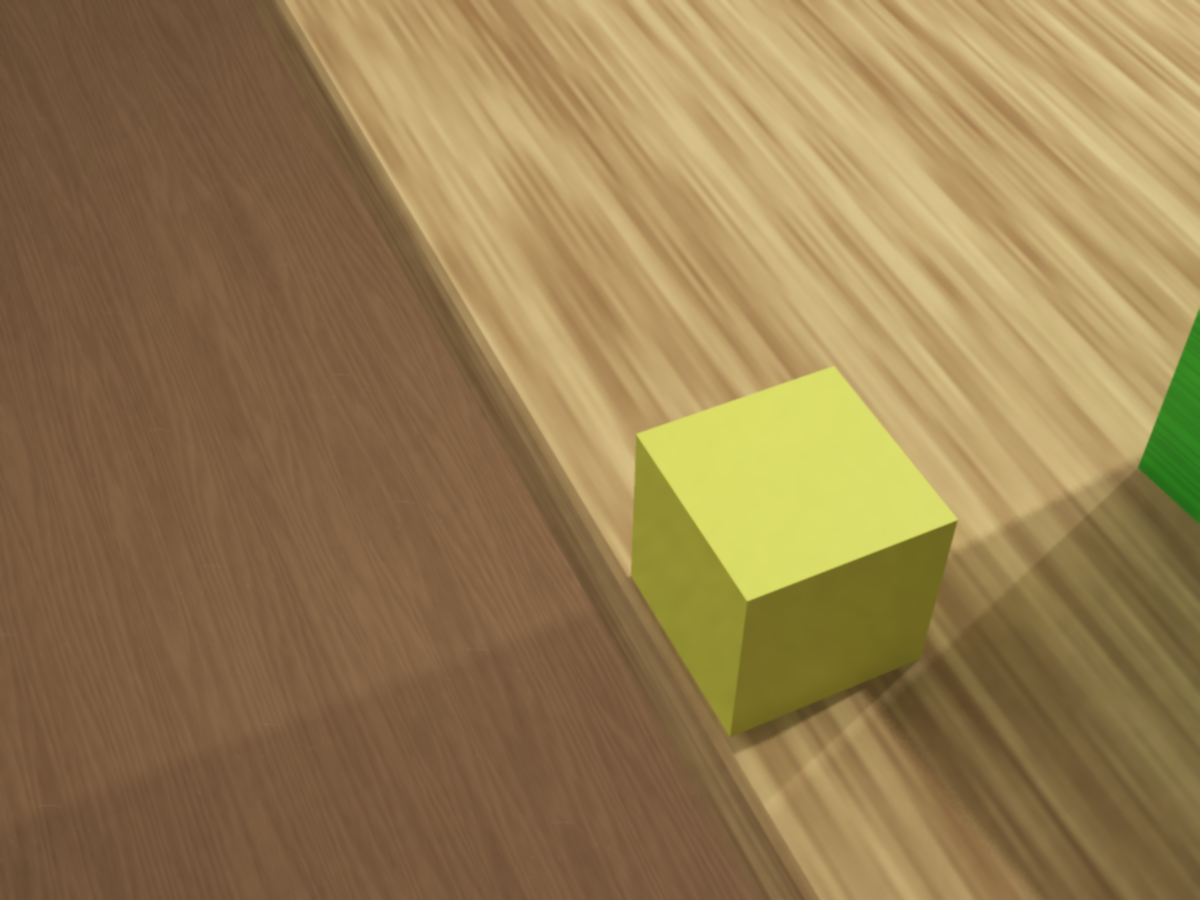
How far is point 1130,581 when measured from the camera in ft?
1.216

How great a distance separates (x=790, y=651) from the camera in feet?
1.073

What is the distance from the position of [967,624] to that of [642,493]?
0.267 feet

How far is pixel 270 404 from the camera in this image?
5.327 ft

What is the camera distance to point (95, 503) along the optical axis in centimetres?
153.4

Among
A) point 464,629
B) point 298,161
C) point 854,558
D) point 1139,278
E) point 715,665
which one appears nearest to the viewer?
point 854,558

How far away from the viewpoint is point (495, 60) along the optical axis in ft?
1.667

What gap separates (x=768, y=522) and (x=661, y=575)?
0.126ft

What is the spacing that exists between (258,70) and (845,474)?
5.954 feet

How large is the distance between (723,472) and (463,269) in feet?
0.459

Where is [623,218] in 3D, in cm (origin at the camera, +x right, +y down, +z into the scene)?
(0.7, -6.6, 45.6)

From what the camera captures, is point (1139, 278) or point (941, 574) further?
point (1139, 278)

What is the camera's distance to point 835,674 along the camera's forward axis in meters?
0.343

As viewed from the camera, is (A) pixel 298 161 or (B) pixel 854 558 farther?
(A) pixel 298 161

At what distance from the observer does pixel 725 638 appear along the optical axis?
1.064 feet

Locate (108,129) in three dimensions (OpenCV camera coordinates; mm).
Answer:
(-588, -383, 1928)

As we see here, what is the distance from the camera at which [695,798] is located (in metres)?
1.326
